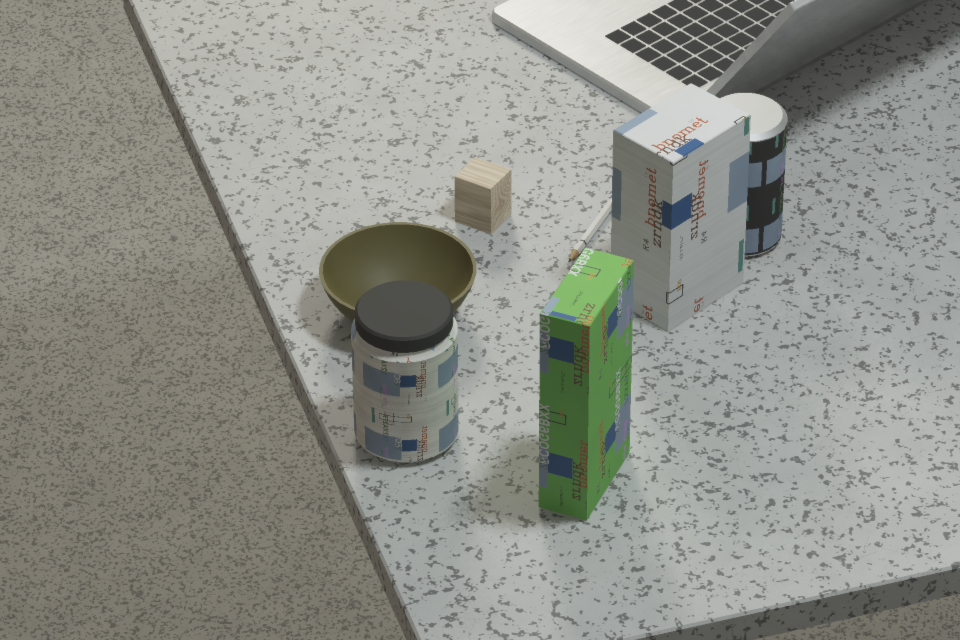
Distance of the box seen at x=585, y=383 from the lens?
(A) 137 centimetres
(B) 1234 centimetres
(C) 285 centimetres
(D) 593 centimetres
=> C
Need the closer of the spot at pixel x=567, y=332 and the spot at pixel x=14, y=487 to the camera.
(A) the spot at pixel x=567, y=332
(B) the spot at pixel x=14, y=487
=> A
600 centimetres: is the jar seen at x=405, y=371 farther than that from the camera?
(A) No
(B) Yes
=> A
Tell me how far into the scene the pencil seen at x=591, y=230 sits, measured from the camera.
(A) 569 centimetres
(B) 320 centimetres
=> B
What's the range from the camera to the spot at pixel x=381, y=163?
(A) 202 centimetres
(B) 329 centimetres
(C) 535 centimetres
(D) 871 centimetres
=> B
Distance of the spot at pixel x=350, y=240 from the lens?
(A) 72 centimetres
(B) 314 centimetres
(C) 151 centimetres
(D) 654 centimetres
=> B
